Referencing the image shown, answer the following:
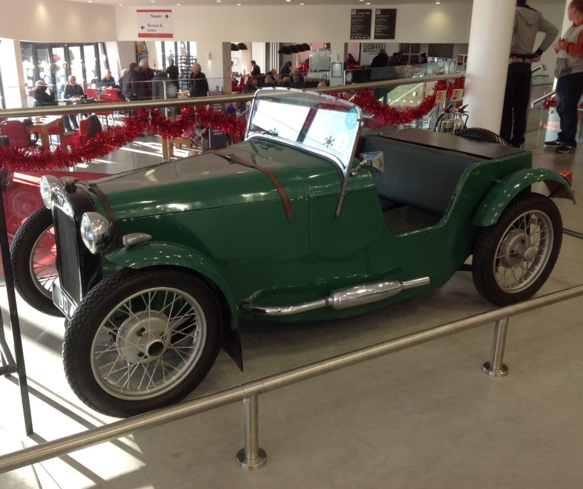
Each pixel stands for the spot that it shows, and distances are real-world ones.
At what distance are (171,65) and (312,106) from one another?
14.9 metres

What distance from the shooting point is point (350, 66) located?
55.9ft

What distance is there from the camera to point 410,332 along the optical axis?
3240 millimetres

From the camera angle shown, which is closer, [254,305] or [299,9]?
[254,305]

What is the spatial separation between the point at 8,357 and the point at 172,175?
110 cm

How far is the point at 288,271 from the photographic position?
2.84 m

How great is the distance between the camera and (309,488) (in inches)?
84.7

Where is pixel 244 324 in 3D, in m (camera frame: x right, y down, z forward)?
(-0.27, 0.45, 3.29)

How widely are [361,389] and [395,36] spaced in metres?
16.6

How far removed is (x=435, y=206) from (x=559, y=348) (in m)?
1.05

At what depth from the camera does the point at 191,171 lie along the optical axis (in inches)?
113

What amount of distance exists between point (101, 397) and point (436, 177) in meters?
2.24

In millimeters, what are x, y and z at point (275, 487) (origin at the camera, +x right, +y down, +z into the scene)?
(-60, 906, 2156)

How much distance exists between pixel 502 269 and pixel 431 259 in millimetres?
925

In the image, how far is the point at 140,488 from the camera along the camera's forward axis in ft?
7.04

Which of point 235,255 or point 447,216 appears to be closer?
point 235,255

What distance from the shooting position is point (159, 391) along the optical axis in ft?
8.32

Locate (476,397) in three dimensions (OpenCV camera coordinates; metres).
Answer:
(0.87, 0.72, 2.72)

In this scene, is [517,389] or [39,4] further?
[39,4]

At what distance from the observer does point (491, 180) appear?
11.0ft

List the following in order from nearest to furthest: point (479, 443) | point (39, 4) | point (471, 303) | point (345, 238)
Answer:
point (479, 443), point (345, 238), point (471, 303), point (39, 4)

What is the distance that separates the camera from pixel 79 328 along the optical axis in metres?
2.30

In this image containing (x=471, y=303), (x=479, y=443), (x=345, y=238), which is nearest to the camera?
(x=479, y=443)
